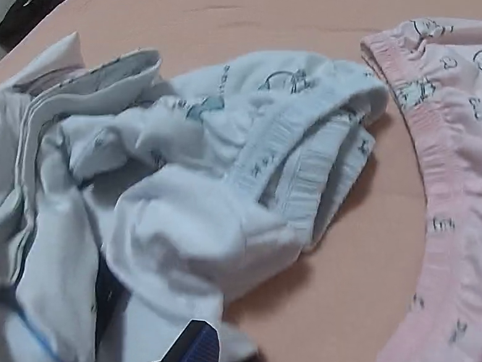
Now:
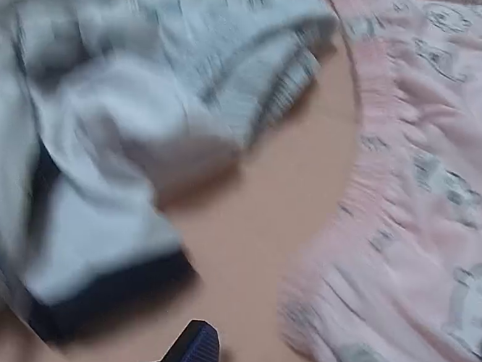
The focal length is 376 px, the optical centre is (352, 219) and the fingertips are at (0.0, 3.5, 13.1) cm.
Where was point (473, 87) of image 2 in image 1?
out of view
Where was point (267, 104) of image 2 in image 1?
[328, 195]
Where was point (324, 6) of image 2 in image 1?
[372, 77]
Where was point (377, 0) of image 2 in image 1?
[425, 58]
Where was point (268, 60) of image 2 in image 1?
[322, 150]
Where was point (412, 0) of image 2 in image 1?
[460, 51]
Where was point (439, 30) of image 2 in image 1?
out of view
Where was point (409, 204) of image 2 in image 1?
out of view
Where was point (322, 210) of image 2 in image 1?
[396, 304]
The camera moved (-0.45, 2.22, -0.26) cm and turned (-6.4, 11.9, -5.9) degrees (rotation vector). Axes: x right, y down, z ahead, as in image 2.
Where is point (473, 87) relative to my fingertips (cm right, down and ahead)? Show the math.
Match in image 1: out of view, so can't triangulate
Estimated depth ≈ 21.4 cm
Right of the camera ≈ 7.5 cm
Down from the camera ≈ -8.2 cm
From the fingertips = (right, down, depth) − fingertips = (7.5, -8.2, 21.4) − (0.0, 3.5, 13.1) = (7.5, -11.7, 8.3) cm
Would the fingertips close on that exact spot? no
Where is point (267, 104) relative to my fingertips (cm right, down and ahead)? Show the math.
Match in image 1: (328, 195)
Lens distortion: too large to triangulate
Estimated depth ≈ 17.4 cm
Right of the camera ≈ -4.2 cm
Down from the camera ≈ -5.6 cm
From the fingertips = (right, down, depth) − fingertips = (-4.2, -5.6, 17.4) − (0.0, 3.5, 13.1) = (-4.2, -9.1, 4.3) cm
Would the fingertips close on that exact spot? no
